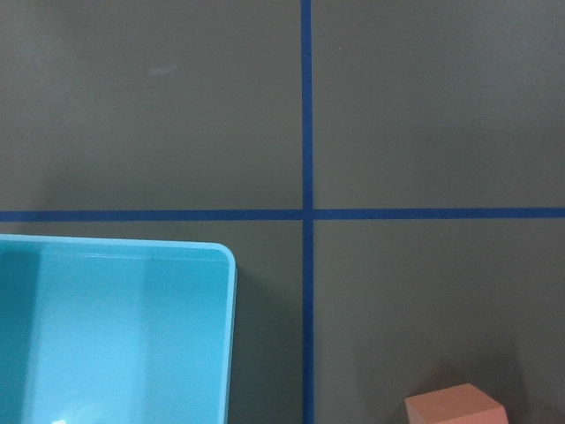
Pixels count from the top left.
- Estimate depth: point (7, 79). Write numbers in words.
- Four hundred eleven millimetres.
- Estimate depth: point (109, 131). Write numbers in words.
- Four hundred four millimetres.
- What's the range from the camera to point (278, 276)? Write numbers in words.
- Three hundred eighty-eight millimetres.
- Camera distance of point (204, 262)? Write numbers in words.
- Three hundred eighty-seven millimetres.
